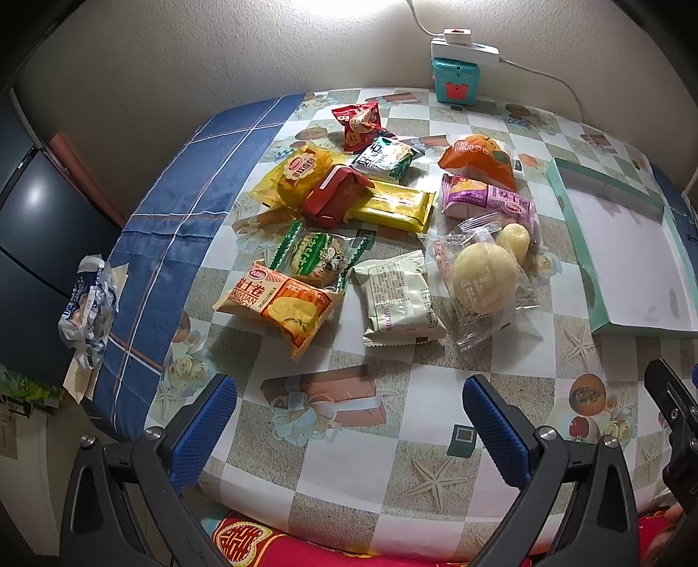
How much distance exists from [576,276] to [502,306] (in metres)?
0.12

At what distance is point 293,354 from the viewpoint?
0.20 metres

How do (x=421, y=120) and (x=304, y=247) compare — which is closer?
(x=304, y=247)

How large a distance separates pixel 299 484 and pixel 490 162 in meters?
0.36

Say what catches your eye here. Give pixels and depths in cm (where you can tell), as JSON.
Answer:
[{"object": "orange roll packet", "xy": [279, 303], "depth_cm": 20.5}, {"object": "clear-wrapped bun", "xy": [482, 279]}, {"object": "pale green packet", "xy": [399, 301], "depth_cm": 21.0}, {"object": "checked tablecloth", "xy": [306, 471], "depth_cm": 17.9}]

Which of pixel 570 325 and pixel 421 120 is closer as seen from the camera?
pixel 570 325

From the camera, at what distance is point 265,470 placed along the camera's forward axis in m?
0.18

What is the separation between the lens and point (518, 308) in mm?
209

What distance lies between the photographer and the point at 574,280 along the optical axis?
20.5 cm

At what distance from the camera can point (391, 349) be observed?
215 millimetres

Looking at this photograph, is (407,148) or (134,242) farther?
(134,242)

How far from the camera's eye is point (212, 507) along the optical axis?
167 mm

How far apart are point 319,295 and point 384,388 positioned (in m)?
0.09

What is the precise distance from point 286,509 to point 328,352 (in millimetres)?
142

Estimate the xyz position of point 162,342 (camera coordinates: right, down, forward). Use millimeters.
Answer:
(-216, 50, 256)

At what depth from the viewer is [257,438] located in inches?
7.69

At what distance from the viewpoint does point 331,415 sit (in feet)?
0.65

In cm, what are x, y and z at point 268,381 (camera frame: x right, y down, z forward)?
(-6.9, 7.1, 21.8)
